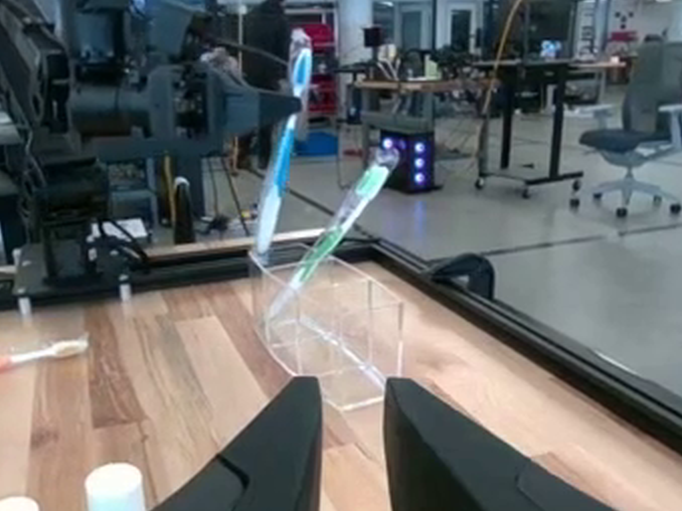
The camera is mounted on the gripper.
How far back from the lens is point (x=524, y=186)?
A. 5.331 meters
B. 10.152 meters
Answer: A
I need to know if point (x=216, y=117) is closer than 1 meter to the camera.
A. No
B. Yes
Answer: B
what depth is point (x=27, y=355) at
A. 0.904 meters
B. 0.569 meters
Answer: B
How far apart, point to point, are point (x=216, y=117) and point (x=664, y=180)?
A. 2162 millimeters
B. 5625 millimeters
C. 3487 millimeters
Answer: B
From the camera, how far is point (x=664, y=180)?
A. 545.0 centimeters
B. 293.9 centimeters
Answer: A
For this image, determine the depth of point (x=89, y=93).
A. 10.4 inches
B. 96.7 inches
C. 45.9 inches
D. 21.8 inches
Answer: D
